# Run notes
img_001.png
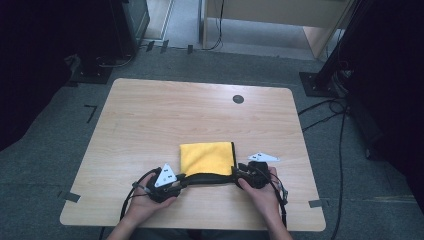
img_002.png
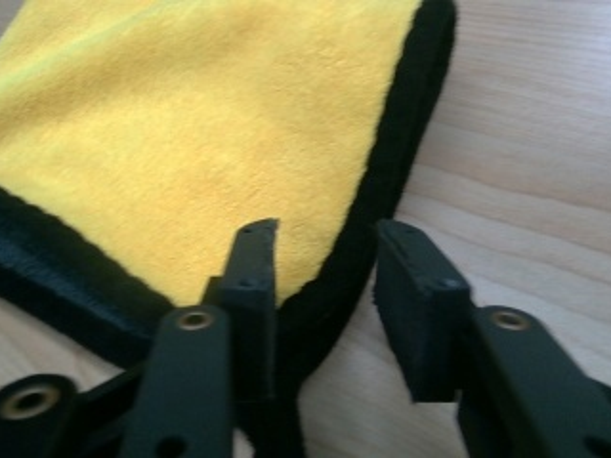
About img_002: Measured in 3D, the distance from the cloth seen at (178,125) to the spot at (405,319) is 117 millimetres.
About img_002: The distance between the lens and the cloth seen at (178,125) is 157 millimetres.
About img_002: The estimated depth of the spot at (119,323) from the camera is 113 millimetres.
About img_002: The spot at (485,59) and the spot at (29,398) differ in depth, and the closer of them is the spot at (29,398).
